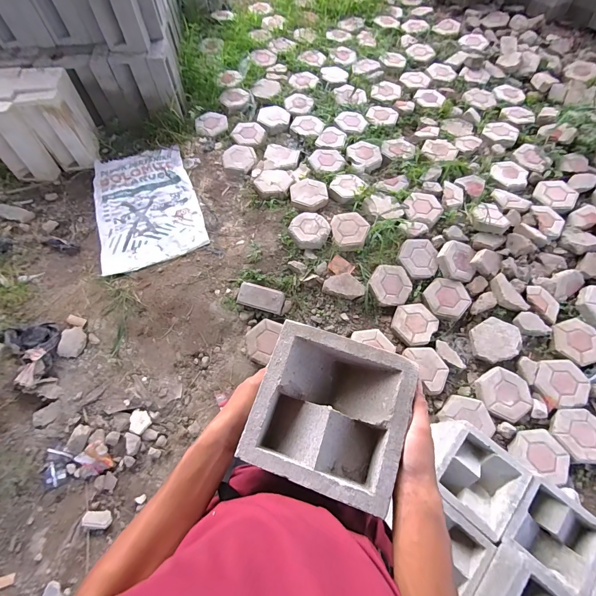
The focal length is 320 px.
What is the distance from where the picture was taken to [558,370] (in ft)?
4.462

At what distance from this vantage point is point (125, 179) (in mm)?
1885

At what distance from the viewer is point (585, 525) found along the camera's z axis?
0.808 meters

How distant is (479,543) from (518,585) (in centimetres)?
11.2

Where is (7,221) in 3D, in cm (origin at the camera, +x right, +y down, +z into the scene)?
(-154.0, -40.5, 169.9)

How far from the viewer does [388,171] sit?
185.5cm

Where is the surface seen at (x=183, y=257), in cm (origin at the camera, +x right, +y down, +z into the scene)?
(-58.0, -20.3, 162.5)

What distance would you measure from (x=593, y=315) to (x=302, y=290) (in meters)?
1.340

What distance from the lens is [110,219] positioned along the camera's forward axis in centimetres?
174.0

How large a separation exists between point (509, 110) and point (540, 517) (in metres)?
2.273

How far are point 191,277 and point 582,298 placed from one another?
184.4 cm

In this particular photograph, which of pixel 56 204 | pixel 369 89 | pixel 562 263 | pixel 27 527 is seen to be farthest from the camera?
pixel 369 89

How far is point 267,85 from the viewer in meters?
2.209

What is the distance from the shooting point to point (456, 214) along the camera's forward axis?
65.77 inches

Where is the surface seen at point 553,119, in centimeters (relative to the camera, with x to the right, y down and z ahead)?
(155.5, -108.7, 195.3)

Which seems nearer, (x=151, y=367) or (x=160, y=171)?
(x=151, y=367)

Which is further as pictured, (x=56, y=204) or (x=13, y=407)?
(x=56, y=204)

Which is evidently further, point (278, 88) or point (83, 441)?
point (278, 88)

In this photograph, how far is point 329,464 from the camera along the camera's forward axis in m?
0.421

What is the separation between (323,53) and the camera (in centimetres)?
233.7

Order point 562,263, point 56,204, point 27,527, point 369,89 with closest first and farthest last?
point 27,527 → point 562,263 → point 56,204 → point 369,89

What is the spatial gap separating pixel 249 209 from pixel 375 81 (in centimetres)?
135.6

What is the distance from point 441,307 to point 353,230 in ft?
1.841
